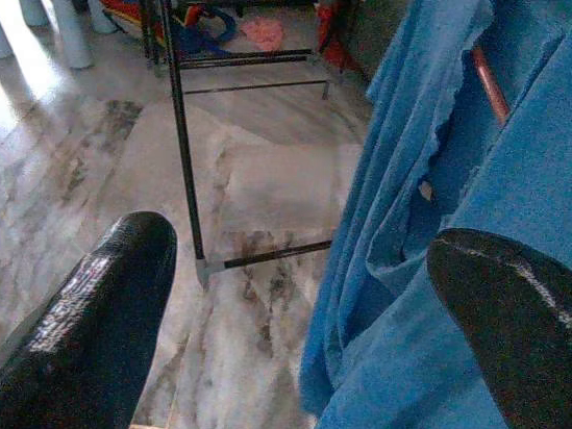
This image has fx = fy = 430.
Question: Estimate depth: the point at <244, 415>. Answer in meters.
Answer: 0.727 meters.

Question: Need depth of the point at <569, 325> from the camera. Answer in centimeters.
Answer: 6.3 centimeters.

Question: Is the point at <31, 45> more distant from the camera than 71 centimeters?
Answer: Yep.

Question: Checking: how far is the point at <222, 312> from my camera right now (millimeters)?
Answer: 841 millimeters.

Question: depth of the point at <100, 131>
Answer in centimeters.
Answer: 112.3 centimeters.

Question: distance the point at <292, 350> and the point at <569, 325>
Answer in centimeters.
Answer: 79.4 centimeters.

